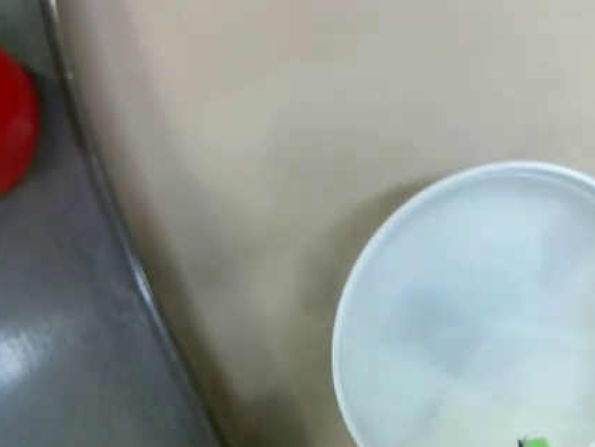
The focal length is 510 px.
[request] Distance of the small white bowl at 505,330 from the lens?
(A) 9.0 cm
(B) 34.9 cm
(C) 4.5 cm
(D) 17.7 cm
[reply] (D) 17.7 cm
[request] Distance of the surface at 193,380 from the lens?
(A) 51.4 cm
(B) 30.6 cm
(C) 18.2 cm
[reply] (C) 18.2 cm
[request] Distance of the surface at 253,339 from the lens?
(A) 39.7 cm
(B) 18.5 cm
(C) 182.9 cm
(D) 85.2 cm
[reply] (B) 18.5 cm
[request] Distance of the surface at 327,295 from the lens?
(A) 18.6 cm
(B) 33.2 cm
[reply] (A) 18.6 cm
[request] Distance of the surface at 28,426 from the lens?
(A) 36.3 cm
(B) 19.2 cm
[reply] (B) 19.2 cm
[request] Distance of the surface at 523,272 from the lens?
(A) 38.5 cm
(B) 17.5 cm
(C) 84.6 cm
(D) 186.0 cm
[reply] (B) 17.5 cm
